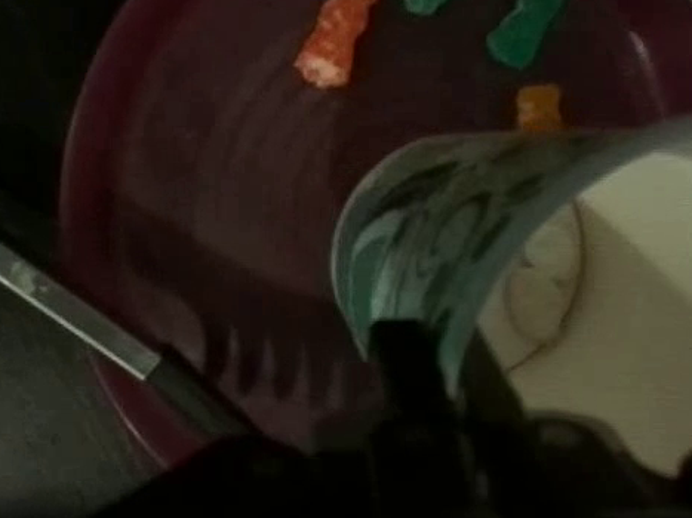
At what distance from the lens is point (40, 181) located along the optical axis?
275mm

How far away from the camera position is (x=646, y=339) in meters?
0.251

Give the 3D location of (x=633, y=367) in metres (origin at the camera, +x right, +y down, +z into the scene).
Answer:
(0.064, 0.025, 0.252)

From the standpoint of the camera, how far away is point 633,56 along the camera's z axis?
309 millimetres

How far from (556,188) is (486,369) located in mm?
27

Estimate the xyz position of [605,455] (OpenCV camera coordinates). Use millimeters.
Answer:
(30, 23, 130)

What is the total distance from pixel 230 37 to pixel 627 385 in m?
0.129

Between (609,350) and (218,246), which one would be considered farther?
(218,246)

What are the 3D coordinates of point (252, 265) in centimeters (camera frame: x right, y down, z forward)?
(-2.6, 0.2, 29.3)

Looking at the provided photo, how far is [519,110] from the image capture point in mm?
303

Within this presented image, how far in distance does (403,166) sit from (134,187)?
0.072 meters

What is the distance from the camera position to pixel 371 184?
267 mm

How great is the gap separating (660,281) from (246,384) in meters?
0.112

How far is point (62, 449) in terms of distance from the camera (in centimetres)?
28.8

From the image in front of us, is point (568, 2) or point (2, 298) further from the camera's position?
point (568, 2)

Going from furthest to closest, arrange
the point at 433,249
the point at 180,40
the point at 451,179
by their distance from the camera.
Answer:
the point at 180,40, the point at 451,179, the point at 433,249

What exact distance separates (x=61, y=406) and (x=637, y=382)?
0.146 m

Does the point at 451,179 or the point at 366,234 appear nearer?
the point at 451,179

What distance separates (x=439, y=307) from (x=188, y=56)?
139 millimetres

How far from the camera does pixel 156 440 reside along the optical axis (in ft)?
0.895

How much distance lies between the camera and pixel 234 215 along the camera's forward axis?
288mm

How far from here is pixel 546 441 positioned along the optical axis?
5.14 inches

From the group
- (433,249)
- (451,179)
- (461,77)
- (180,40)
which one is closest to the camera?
(433,249)
